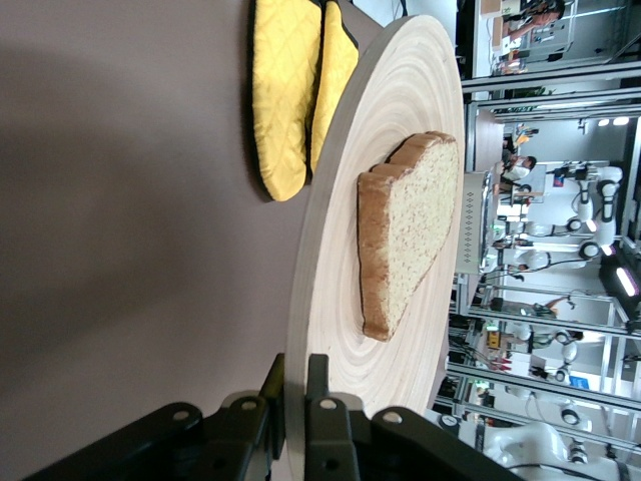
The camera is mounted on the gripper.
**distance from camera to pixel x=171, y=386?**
12.8 inches

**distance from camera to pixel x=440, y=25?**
9.1 inches

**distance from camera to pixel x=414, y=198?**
9.2 inches

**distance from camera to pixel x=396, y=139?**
9.5 inches

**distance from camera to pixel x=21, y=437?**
8.9 inches

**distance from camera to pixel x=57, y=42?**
9.0 inches

